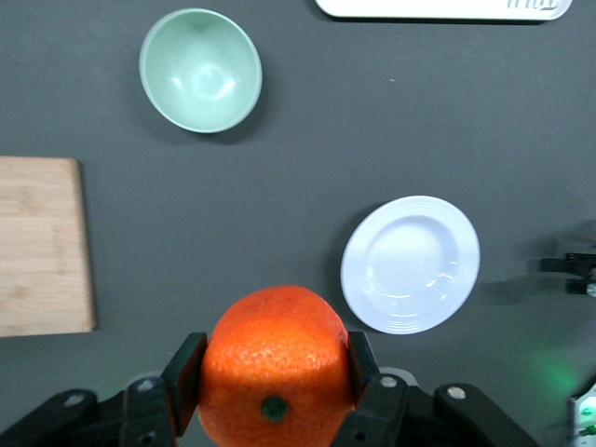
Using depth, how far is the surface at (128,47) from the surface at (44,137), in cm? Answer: Roughly 15.5 cm.
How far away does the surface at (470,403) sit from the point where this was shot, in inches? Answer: Roughly 3.9 in.
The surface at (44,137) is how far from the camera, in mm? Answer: Roughly 451 mm.
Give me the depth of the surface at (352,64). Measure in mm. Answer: Roughly 496 mm.
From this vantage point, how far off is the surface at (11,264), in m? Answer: Roughly 0.465 m.
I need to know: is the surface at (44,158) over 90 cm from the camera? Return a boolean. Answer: False
